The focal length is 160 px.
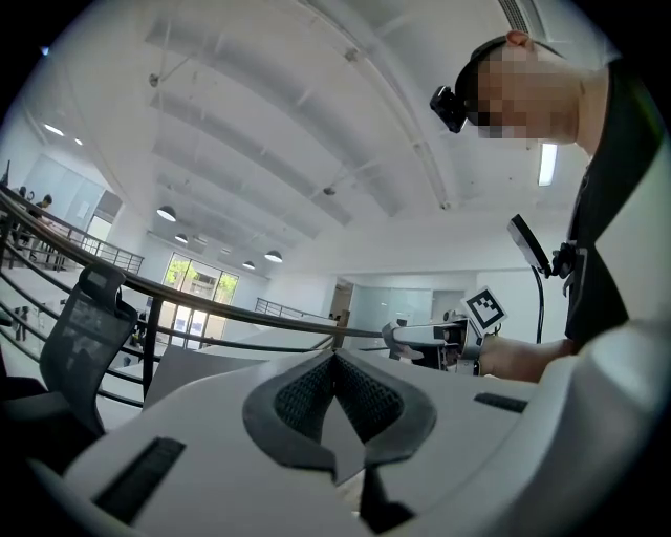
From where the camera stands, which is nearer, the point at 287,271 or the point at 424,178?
the point at 424,178

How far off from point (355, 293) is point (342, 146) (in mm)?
4677

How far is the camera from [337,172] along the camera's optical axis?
3.00m

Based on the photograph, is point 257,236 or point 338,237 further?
point 257,236

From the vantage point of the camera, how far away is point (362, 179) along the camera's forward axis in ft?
9.03

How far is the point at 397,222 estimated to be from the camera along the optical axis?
3464 mm

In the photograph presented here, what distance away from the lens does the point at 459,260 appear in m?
2.37

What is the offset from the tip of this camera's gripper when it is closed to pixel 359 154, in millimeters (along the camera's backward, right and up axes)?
(-2318, 413, 2119)

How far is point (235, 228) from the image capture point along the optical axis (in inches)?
222.43

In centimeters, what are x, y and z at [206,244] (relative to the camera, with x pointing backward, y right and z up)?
(-549.7, -535.5, 110.0)

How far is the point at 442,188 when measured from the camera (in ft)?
7.56

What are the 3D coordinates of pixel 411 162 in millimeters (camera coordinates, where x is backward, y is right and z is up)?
(-2211, 1278, 1837)

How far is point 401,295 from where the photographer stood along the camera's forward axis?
16.203 ft

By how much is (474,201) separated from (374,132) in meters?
2.23

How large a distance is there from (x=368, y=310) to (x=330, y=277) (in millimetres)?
1886

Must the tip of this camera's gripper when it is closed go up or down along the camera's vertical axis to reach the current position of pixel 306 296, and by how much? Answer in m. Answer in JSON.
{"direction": "down", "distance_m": 0.801}

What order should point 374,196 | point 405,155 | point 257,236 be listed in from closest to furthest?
point 405,155 → point 374,196 → point 257,236

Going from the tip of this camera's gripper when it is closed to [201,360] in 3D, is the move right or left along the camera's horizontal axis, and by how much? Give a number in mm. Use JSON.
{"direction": "left", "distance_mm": 659}

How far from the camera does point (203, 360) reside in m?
0.59

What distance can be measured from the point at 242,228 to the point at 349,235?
13.912ft

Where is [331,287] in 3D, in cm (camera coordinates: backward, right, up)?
(-498.4, -10.8, -52.5)

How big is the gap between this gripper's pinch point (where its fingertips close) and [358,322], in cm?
588.2

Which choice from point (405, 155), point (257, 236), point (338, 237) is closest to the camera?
point (405, 155)

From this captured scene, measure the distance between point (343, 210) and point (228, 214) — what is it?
415.0 centimetres

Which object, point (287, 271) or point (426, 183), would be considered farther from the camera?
point (287, 271)

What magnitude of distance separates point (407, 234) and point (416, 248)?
41.2 cm

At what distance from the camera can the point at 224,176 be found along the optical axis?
347.4cm
